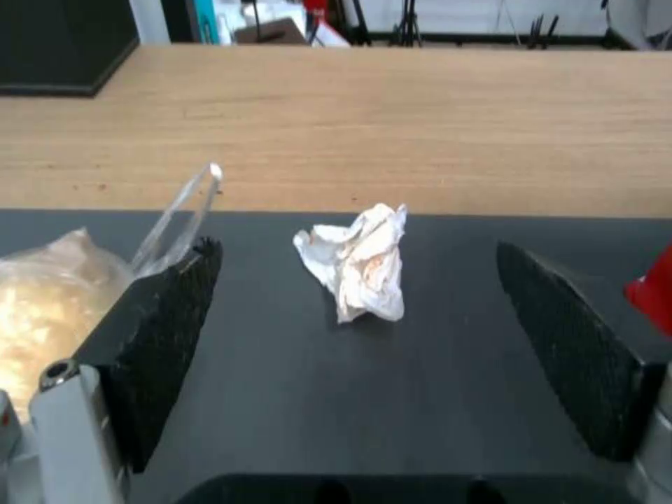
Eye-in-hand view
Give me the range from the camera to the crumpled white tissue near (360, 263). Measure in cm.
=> about 18.7 centimeters
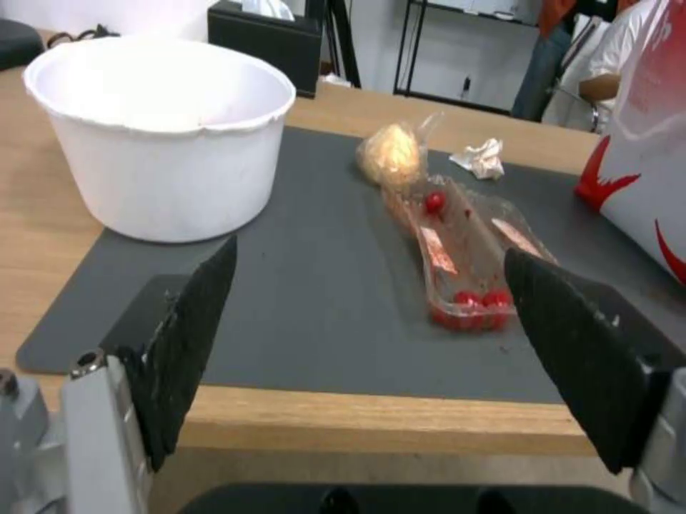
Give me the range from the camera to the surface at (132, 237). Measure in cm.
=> about 31.2 centimeters
